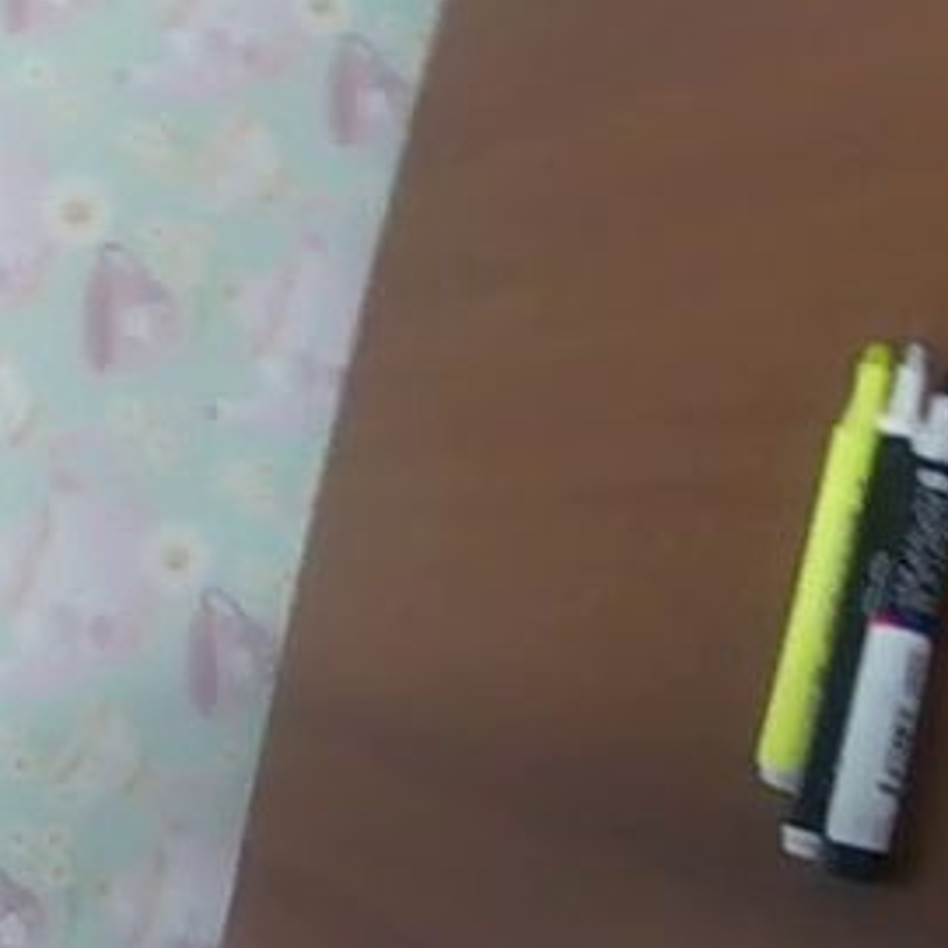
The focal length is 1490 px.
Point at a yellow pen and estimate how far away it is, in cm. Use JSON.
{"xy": [848, 460], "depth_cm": 39.3}
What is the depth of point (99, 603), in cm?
72.6
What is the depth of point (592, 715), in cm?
49.1
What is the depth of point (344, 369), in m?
0.78
